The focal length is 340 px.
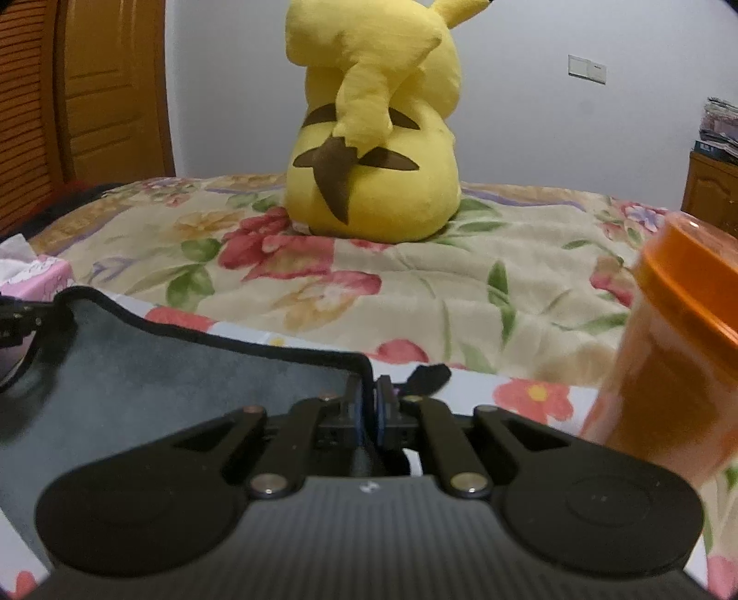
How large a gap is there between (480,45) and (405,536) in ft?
4.82

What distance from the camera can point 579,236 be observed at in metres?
0.45

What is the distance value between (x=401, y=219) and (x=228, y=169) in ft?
4.86

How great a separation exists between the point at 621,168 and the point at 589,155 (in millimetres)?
168

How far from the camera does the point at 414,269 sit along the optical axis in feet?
1.22

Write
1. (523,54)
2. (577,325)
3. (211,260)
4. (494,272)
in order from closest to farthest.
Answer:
1. (577,325)
2. (494,272)
3. (211,260)
4. (523,54)

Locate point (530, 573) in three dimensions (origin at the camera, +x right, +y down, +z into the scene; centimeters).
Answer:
(2.2, 3.7, 3.2)

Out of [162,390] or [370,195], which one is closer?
[162,390]

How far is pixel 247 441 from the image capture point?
0.238ft

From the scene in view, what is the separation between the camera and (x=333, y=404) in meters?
0.10

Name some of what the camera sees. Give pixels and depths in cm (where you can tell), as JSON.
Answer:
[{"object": "translucent orange plastic lidded jar", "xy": [669, 351]}, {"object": "towel", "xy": [185, 374], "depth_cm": 17.9}]

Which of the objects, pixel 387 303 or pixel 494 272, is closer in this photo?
pixel 387 303

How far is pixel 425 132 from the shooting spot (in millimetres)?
395

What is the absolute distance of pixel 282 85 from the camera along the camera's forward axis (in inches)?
49.00

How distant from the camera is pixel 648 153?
39.32 inches

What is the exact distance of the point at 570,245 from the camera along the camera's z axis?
0.43 m

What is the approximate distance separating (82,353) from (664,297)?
31.5cm

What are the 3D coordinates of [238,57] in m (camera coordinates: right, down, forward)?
(-0.621, -1.144, 1.191)
